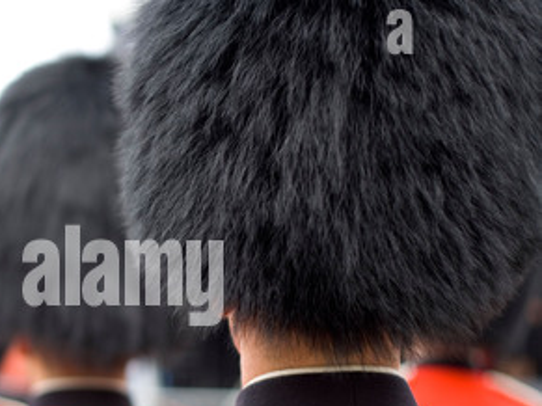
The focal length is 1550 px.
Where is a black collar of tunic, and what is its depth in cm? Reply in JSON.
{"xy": [328, 399], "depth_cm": 128.6}
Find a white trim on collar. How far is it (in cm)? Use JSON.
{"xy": [325, 373], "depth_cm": 129.5}
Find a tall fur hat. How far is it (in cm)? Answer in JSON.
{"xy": [49, 198], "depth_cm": 211.7}
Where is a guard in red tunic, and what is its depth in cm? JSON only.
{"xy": [53, 338], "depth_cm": 205.1}
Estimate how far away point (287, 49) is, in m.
1.350
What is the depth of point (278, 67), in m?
1.353
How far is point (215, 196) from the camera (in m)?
1.381
